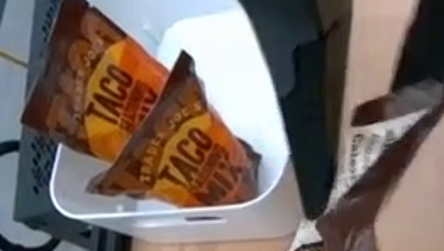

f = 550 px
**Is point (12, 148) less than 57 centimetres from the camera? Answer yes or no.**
no

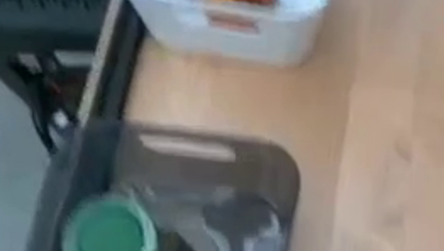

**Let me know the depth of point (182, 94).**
Around 41.1 centimetres.

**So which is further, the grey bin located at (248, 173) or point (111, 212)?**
The grey bin located at (248, 173), by depth.

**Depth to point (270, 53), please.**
It's about 38.9 centimetres away.

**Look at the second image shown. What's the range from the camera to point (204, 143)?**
Approximately 31.6 centimetres.

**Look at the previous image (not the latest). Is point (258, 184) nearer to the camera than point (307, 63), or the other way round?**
Point (307, 63), by the look of it.

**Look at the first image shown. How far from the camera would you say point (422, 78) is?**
It's about 10.9 centimetres away.

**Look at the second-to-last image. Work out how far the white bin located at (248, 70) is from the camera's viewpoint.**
39.8 centimetres, roughly.

